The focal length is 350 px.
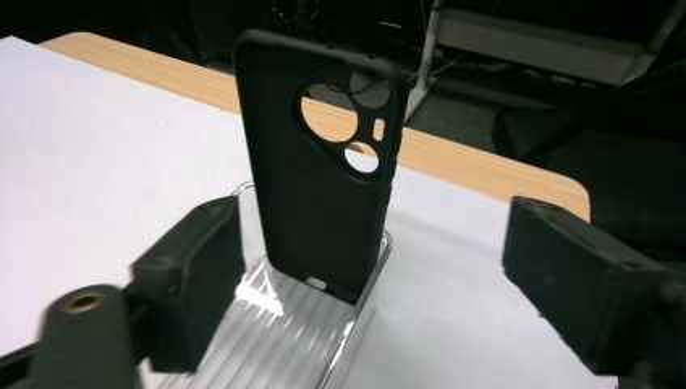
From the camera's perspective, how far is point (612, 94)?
0.422 meters

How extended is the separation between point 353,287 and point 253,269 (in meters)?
0.077

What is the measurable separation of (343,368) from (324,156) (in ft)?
0.426

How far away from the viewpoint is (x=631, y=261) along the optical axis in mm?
63

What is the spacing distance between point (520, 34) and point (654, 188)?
906mm

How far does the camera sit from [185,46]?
148.9 cm

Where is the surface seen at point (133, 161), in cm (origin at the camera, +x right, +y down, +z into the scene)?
(-20.3, -3.2, 33.9)

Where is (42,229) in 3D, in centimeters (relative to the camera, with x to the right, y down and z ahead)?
(-24.0, 2.8, 27.9)

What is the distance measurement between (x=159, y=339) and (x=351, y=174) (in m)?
0.122

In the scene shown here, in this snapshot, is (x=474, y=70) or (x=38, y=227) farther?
(x=474, y=70)

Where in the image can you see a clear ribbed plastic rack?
(267, 341)

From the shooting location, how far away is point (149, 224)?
0.935 ft

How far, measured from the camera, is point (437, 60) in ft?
5.465

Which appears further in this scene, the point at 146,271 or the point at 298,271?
the point at 298,271

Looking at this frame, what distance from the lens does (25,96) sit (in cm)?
41.4

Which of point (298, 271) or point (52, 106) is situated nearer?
point (298, 271)

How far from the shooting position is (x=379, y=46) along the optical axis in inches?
71.68

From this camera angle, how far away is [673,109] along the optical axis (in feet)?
1.334

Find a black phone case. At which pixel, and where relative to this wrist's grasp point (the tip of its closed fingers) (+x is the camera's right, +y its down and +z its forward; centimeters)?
(324,162), offset (-1.8, -2.2, 6.2)
